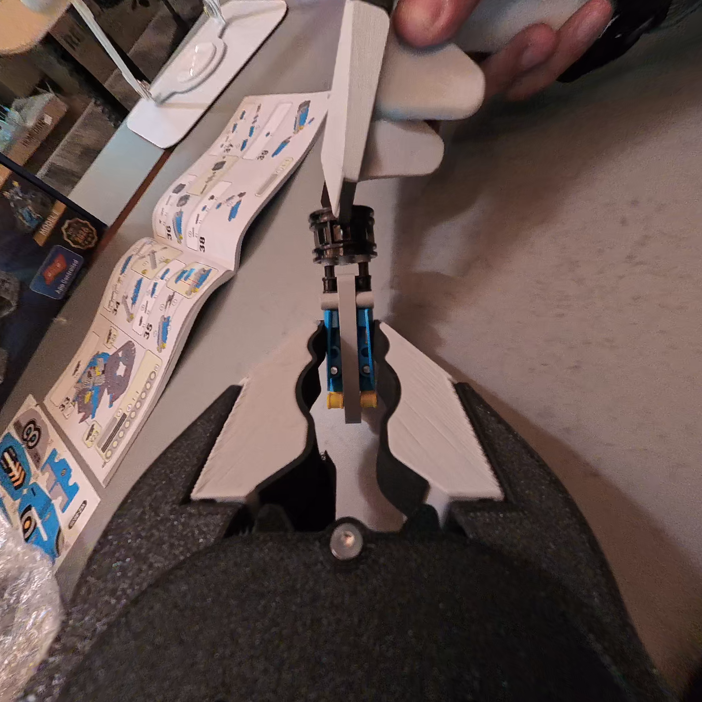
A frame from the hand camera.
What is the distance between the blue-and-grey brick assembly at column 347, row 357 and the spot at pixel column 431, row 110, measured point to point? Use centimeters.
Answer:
~10.3 centimeters
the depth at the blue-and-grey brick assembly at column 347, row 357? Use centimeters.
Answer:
The camera is 13.3 centimeters from the blue-and-grey brick assembly at column 347, row 357.
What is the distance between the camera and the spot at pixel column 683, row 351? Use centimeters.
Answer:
12.0 centimeters, roughly.
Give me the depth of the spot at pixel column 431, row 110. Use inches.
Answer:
About 4.5 inches from the camera.
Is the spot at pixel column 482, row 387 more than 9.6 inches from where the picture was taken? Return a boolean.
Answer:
False
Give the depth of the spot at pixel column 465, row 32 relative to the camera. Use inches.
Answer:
About 5.2 inches from the camera.
